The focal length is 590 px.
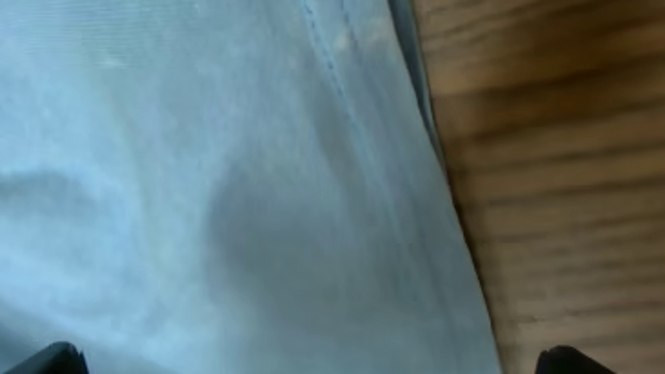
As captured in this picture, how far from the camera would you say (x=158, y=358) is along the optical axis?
0.176 m

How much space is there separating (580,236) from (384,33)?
0.066m

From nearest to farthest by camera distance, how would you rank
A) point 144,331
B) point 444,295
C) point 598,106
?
point 598,106 → point 444,295 → point 144,331

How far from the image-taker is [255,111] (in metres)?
0.140

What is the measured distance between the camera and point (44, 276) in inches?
6.63

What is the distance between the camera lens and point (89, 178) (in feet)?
0.510

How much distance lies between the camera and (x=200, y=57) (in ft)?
0.450

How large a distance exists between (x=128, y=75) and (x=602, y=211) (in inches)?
4.58

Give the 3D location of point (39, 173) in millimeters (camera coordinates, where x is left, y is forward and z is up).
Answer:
(81, 158, 4)

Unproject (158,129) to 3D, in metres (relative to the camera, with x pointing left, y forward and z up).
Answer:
(0.043, 0.145, 0.014)

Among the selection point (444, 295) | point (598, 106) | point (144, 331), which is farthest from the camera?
point (144, 331)

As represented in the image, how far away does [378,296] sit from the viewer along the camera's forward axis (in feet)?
0.512

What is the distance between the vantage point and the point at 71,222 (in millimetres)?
160

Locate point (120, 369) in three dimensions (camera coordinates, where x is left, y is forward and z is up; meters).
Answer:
(0.065, 0.180, -0.056)

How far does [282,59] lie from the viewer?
0.135 meters

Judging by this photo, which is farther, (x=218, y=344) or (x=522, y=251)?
(x=218, y=344)

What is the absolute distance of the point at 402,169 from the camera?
14.2cm

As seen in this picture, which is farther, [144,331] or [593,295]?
[144,331]

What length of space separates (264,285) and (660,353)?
3.93 inches

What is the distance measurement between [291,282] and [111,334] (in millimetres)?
60

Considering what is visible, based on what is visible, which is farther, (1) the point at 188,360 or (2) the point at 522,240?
(1) the point at 188,360

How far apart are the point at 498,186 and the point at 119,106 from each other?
9.4 centimetres
